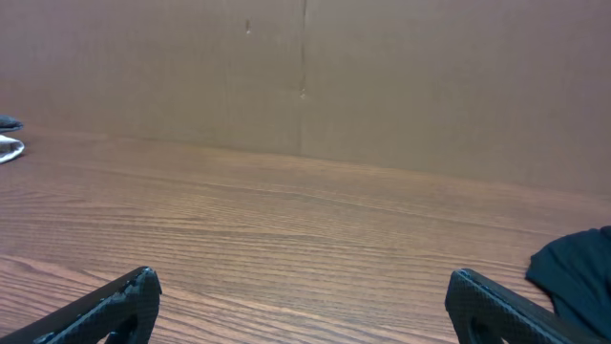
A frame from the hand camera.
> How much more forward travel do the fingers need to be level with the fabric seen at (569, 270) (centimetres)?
21.2
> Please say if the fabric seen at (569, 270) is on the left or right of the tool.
right
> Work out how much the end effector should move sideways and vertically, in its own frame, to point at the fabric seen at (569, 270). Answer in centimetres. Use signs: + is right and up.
(31.5, -18.8)
